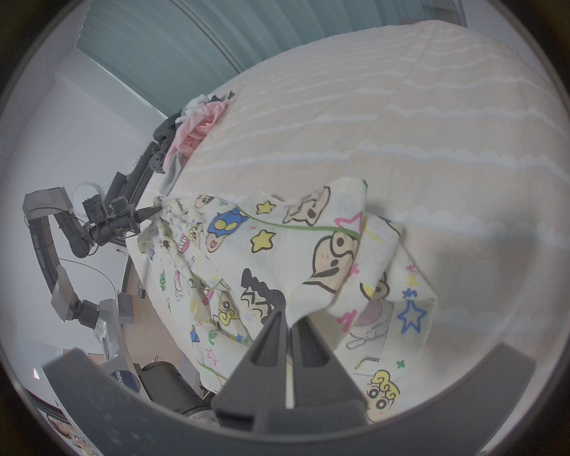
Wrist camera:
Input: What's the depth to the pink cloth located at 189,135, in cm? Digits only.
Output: 43.1
